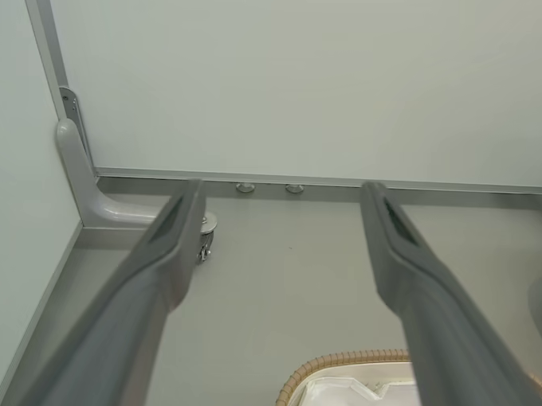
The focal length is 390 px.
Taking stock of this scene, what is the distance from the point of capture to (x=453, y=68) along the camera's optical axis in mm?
611

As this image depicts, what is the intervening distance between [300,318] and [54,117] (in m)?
0.456

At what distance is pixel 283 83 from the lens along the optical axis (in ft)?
2.021

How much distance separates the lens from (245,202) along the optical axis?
0.801 meters

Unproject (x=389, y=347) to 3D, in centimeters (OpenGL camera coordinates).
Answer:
(17.6, -21.4, -58.9)

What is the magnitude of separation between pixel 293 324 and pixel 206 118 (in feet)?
1.193

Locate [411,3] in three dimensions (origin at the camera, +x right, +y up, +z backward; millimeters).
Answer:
(207, 293, -540)

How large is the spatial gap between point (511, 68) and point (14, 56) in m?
0.712

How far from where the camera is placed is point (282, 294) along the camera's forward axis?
2.115 feet

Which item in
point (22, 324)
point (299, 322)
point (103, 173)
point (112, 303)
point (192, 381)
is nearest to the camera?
point (112, 303)

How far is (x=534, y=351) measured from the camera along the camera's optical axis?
23.58 inches

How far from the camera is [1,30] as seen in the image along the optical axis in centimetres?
36.7

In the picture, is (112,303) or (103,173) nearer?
(112,303)

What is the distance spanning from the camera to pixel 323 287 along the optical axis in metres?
0.658

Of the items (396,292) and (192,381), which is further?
(192,381)

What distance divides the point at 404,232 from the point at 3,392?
51.3cm

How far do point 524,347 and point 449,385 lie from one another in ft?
2.217

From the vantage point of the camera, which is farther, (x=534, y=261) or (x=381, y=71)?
(x=534, y=261)

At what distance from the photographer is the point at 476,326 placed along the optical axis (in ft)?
0.221

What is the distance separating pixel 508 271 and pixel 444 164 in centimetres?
22.9

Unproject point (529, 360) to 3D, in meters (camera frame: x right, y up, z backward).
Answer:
(0.390, -0.237, -0.587)

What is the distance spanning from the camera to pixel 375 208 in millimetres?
95

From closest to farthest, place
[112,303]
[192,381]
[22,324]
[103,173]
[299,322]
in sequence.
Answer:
[112,303] → [22,324] → [192,381] → [299,322] → [103,173]
